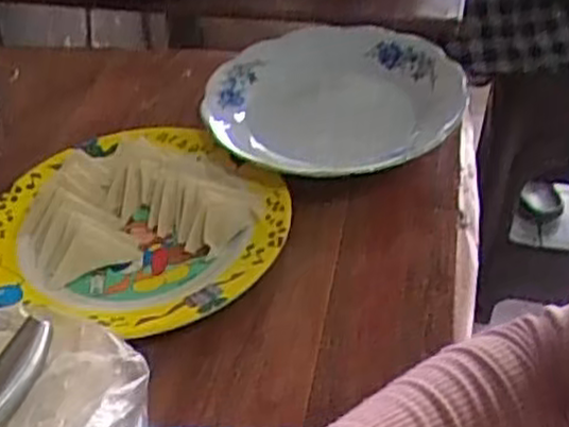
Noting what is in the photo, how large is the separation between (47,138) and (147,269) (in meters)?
0.25

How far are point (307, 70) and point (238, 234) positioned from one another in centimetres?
20.9

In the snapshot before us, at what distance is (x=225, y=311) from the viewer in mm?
516

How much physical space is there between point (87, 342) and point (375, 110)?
1.044ft

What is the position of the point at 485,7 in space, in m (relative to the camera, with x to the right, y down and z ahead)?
(0.329, -0.336, 1.319)

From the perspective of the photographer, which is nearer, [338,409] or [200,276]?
[338,409]

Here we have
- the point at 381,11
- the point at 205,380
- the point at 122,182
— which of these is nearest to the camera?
the point at 205,380

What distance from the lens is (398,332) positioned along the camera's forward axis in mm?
530

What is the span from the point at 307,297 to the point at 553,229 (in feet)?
4.53

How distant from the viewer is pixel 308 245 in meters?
0.56

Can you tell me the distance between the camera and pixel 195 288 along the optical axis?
1.756 feet

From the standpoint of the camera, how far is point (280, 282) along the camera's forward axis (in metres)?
0.54

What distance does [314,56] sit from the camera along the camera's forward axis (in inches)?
28.38

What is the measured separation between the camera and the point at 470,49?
1.32 meters

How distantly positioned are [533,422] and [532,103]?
0.97 metres

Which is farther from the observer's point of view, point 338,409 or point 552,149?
point 552,149

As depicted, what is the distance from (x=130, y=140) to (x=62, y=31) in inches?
48.37

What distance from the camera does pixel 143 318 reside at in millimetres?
510

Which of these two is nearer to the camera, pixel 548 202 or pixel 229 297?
pixel 229 297

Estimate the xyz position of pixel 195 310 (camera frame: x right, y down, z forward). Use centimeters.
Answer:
(-5.6, 6.2, 51.3)

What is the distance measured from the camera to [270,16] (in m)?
0.96

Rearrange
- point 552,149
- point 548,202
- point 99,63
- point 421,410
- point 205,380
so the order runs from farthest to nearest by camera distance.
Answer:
point 548,202, point 552,149, point 99,63, point 205,380, point 421,410

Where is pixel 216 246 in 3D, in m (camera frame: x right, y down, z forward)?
(-0.048, 0.023, 0.565)
